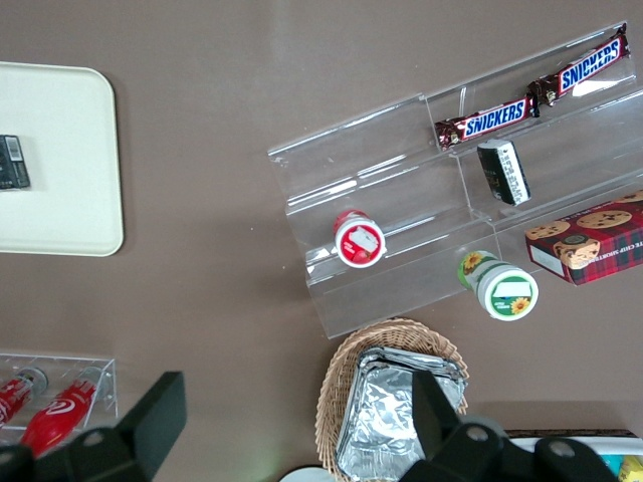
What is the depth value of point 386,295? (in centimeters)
Its depth is about 50.1cm.
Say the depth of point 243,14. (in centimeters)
The camera is 50.6cm from point 243,14.
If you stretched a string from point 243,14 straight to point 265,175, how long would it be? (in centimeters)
About 20.2cm apart.
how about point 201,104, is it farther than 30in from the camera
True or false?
False
